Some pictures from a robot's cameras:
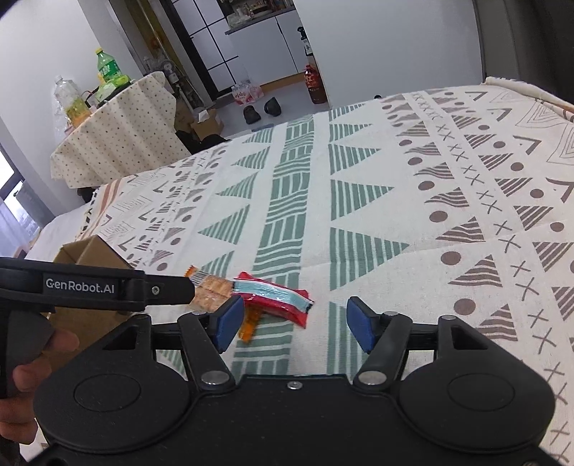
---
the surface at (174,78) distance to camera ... 2484 mm
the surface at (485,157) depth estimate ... 250 mm
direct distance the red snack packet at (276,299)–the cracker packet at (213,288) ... 69 mm
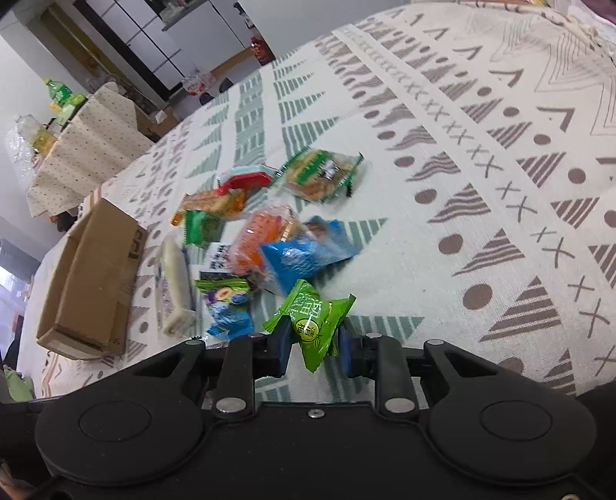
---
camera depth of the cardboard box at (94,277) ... 275 mm
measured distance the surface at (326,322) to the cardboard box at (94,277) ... 313 mm
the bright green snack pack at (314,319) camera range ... 133 mm
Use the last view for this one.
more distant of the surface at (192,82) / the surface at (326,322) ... the surface at (192,82)
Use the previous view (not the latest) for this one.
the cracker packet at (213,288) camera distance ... 239 mm
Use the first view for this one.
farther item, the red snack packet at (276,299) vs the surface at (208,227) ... the surface at (208,227)
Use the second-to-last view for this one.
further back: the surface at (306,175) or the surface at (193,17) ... the surface at (193,17)
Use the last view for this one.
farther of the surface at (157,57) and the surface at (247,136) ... the surface at (157,57)
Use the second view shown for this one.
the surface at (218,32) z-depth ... 1906 mm
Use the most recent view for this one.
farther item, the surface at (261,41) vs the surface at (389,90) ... the surface at (261,41)
